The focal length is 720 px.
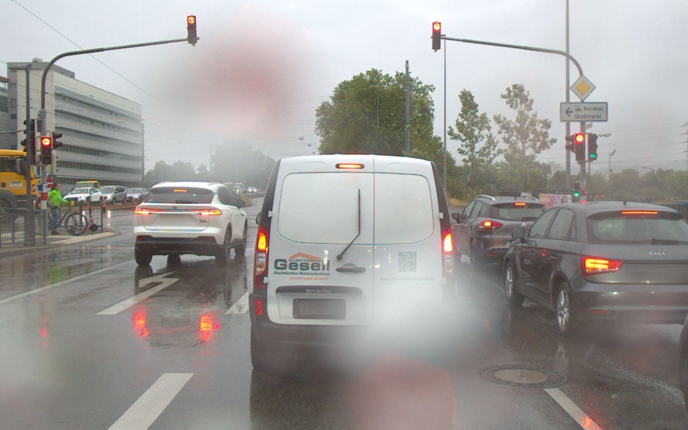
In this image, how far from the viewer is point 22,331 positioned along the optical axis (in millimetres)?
22655

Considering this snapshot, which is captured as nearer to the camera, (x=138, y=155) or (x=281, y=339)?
(x=281, y=339)

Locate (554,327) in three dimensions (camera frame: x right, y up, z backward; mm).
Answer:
(2217, -1136, -7594)

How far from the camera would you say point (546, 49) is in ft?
75.1

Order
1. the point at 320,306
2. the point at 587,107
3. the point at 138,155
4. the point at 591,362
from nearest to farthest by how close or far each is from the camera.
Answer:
the point at 320,306 < the point at 591,362 < the point at 138,155 < the point at 587,107

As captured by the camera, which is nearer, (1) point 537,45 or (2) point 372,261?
(2) point 372,261

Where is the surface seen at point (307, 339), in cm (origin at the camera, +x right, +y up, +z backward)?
(-28, -92, -567)

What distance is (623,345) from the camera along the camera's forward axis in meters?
7.20

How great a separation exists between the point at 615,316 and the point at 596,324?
0.70 feet

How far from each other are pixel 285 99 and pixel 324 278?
1.39m

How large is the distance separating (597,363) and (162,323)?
9.35 m

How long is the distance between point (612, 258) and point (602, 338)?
0.79 metres

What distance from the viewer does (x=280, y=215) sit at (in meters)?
5.81

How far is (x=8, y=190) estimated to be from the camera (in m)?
30.9

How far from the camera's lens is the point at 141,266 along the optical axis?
14.2 meters

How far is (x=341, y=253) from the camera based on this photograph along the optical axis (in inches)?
227

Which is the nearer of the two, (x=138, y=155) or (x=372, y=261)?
(x=372, y=261)

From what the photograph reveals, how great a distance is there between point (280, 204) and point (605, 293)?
3503 mm

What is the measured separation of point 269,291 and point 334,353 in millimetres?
693

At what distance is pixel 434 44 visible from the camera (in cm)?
2265

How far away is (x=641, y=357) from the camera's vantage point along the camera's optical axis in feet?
23.2

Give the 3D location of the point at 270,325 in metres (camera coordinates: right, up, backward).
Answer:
(-0.57, -0.82, -5.72)

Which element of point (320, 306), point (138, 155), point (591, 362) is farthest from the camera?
point (138, 155)
